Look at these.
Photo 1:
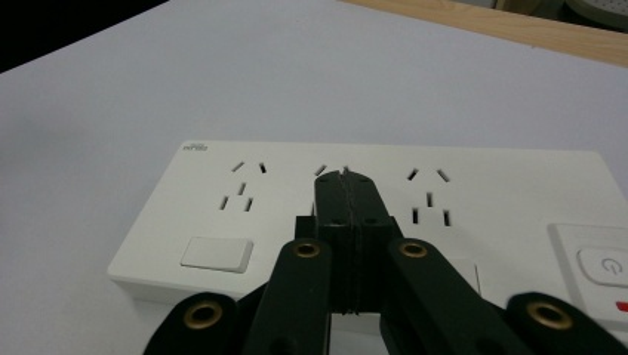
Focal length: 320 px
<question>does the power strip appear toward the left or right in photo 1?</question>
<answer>right</answer>
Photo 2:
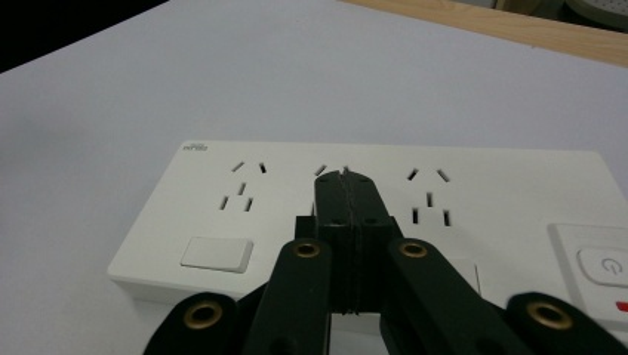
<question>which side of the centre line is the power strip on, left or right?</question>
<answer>right</answer>
